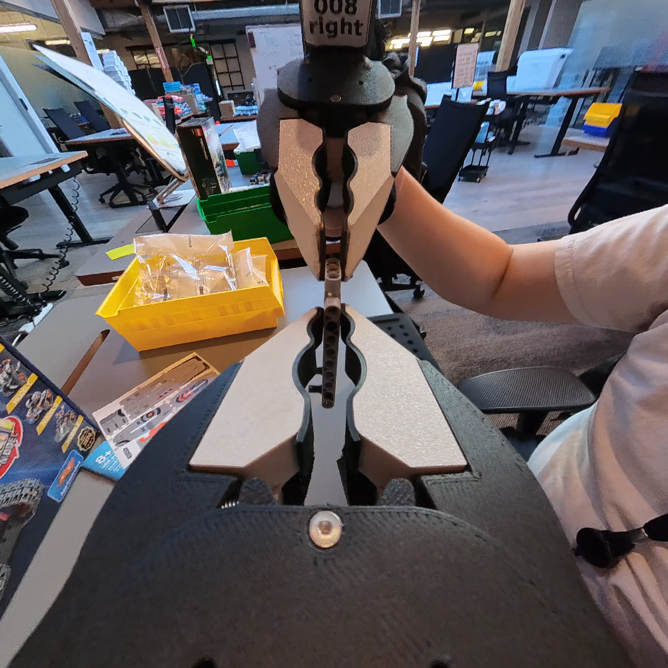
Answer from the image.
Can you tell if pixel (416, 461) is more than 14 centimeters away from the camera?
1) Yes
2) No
2
